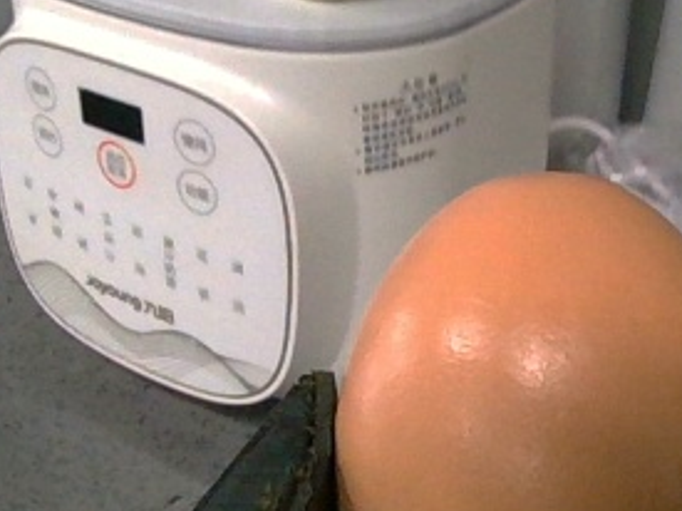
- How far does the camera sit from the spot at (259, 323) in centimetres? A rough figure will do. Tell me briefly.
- Around 36 centimeters.
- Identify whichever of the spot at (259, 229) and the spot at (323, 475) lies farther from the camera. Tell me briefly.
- The spot at (259, 229) is further away.
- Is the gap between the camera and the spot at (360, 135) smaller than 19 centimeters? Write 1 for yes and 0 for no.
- 0
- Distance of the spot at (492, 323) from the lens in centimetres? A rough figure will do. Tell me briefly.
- 9 centimeters, roughly.
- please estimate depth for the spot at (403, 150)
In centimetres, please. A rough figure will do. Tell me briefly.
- About 34 centimeters.
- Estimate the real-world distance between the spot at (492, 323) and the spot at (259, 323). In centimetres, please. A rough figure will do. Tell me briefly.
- Around 28 centimeters.
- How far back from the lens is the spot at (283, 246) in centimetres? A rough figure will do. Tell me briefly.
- That's 34 centimeters.
